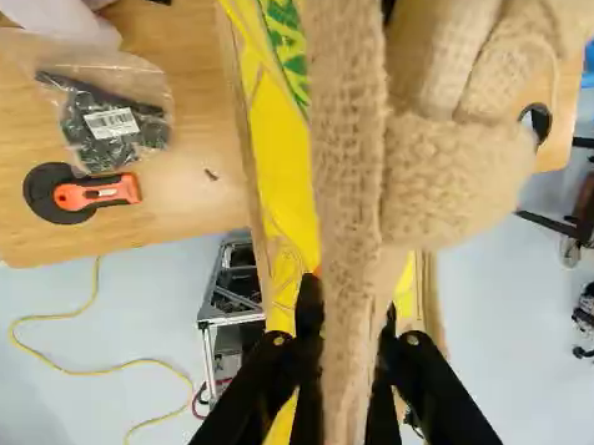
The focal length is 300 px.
How far is the spot at pixel 147,283 from the spot at pixel 472,414? I need it in centimetres.
133 cm
If you stretched a string from the spot at pixel 33,303 straight to the spot at pixel 509,364, how long would it be? I need it in centimetres.
245 cm
Depth to the spot at pixel 509,364, please. I need it in centimetres.
176 cm
I want to know how far the spot at pixel 514,286 is from the spot at pixel 231,252. I need it in centimetres.
155 cm
